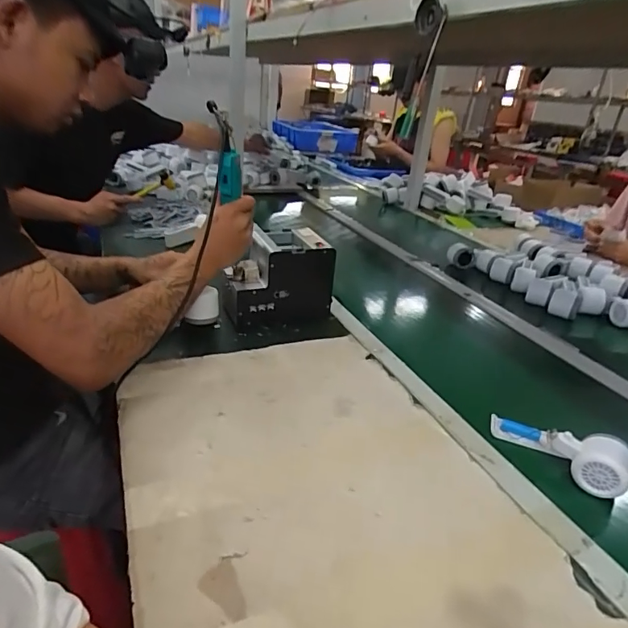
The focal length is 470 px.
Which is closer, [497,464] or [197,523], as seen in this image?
[197,523]

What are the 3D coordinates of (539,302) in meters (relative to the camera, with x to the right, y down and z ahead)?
(0.534, -0.027, 1.128)

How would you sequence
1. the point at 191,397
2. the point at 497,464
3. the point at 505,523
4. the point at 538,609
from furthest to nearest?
the point at 191,397 > the point at 497,464 > the point at 505,523 > the point at 538,609

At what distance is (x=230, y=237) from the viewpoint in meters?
0.765

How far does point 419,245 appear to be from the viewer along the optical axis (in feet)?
6.388

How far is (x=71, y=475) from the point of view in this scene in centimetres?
70.1

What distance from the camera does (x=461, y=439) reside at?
0.616 metres

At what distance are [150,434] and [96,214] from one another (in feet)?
3.181

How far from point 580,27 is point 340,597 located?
1108 millimetres

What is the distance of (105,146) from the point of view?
1.470m

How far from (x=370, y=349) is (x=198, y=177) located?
118.4 cm

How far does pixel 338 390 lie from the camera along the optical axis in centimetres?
71.7

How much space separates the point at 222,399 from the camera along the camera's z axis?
0.664 metres

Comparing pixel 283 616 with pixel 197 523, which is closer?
pixel 283 616

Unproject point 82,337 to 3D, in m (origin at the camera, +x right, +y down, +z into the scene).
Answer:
(-0.278, 0.029, 0.547)

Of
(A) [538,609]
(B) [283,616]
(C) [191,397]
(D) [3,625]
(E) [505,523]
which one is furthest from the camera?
(C) [191,397]

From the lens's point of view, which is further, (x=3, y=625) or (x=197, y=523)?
(x=197, y=523)

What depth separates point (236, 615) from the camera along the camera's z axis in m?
0.385

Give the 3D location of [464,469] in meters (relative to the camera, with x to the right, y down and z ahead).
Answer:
(0.183, 0.190, 0.569)

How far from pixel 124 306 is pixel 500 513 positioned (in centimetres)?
51.6

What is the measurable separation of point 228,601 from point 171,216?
1.233 m

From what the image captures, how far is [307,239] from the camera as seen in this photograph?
89.6 centimetres

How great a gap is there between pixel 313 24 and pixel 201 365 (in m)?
0.723
